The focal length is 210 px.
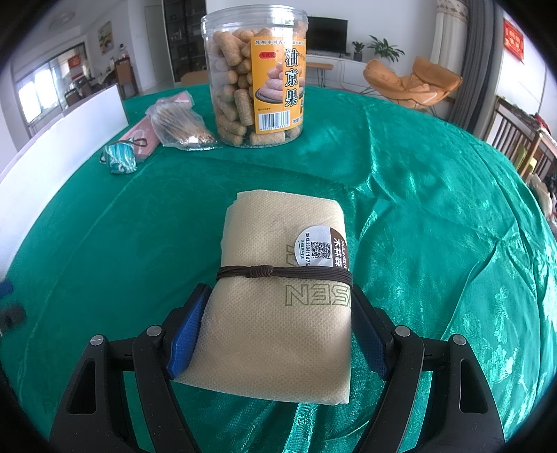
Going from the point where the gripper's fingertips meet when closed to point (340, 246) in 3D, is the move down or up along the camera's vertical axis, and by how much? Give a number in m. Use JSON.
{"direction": "up", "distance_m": 0.029}

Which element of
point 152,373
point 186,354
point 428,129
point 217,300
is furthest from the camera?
point 428,129

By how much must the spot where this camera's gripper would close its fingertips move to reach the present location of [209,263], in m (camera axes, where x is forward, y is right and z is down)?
(0.004, -0.044, -0.016)

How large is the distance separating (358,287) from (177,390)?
11.0 cm

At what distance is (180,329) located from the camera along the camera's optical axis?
0.231 ft

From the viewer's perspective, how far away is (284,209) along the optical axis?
0.382ft

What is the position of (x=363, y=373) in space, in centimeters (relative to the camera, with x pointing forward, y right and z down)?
(8.8, 4.6, 7.5)

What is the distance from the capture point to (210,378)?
6.9cm

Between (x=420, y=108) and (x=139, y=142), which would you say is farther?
(x=420, y=108)

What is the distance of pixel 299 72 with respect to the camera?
0.560ft

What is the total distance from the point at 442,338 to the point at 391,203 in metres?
0.116

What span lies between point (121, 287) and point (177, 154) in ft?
0.531

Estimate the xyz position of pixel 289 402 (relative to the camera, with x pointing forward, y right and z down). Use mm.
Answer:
(81, 7, 84)

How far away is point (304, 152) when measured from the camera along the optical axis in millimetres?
209

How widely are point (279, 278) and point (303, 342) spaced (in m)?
0.030

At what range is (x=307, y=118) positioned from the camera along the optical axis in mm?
267

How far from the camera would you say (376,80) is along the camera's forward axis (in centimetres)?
122.7

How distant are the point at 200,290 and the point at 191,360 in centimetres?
3.4

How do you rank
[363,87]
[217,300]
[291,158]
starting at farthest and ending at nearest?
[363,87] > [291,158] > [217,300]

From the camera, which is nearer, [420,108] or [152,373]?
[152,373]

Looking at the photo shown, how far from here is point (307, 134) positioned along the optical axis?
0.774 ft

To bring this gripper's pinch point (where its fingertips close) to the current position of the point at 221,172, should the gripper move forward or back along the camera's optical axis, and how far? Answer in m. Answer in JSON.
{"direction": "forward", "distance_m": 0.063}

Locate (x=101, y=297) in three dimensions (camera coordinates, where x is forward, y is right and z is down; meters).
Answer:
(0.114, -0.128, 0.048)

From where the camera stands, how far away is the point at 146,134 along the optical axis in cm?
23.7

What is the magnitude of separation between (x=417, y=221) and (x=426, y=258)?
0.117 feet

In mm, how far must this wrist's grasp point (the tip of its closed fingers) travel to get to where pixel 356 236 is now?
65

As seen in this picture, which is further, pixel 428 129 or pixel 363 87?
pixel 363 87
